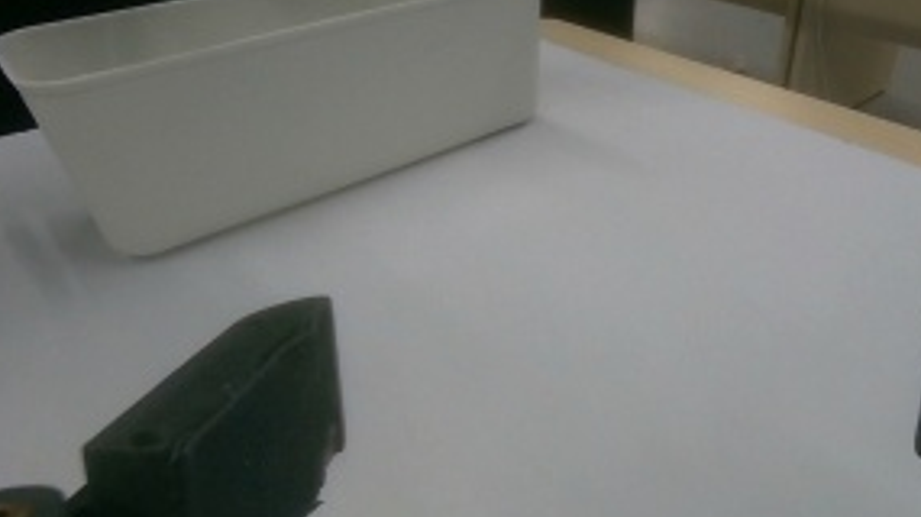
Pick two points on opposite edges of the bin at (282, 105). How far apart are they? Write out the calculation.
Actual size: about 25.8 cm
Edges: (54, 151), (538, 9)
Apparent size = sqrt((538 - 54)^2 + (151 - 9)^2) = 504 px
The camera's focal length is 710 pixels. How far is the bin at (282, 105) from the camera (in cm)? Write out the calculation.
Depth = focal length * actual size / apparent size = 710 * 25.8 / 504 = 36.3 cm
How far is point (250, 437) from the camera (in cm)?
6.9
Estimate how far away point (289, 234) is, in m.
0.365
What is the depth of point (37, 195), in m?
0.403
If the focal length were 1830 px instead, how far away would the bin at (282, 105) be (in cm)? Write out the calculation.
Depth = focal length * actual size / apparent size = 1830 * 25.8 / 504 = 93.7 cm
